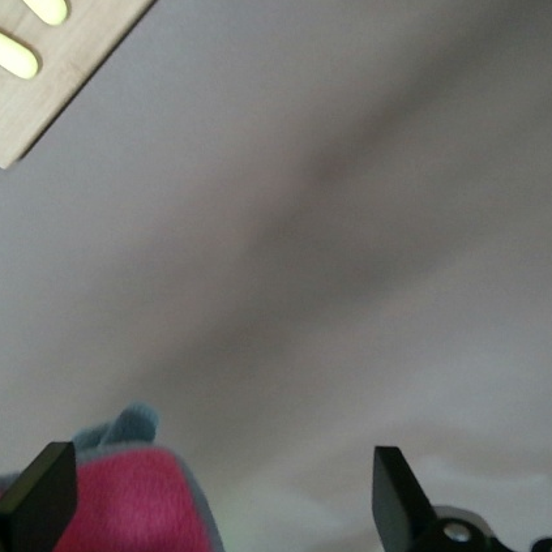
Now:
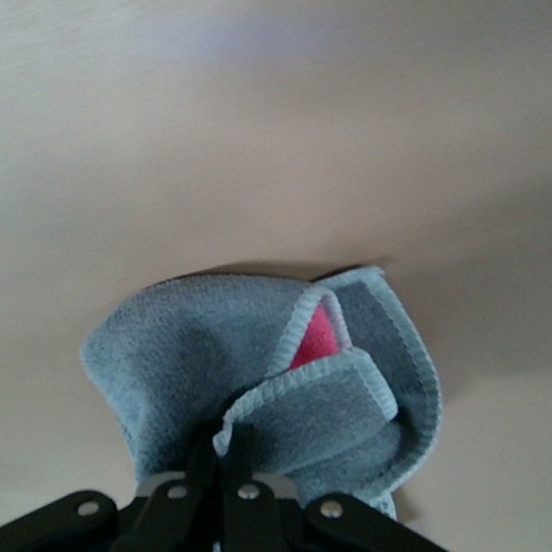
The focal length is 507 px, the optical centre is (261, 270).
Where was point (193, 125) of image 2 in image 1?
out of view
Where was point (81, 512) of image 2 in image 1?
on the gripper
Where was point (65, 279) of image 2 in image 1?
[317, 50]
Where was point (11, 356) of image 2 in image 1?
[296, 115]
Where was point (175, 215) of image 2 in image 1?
out of view
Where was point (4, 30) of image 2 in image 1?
out of view
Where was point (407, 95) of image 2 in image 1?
out of view
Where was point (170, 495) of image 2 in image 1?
on the gripper
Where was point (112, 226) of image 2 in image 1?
[335, 6]
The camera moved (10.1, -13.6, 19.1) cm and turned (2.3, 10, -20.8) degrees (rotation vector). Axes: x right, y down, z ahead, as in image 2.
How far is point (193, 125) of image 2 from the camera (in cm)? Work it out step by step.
Match in image 1: out of view, so can't triangulate
Depth: about 15.6 cm
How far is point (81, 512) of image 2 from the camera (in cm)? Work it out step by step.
Match in image 1: it moves with the camera, so can't triangulate
Depth: about 10.7 cm
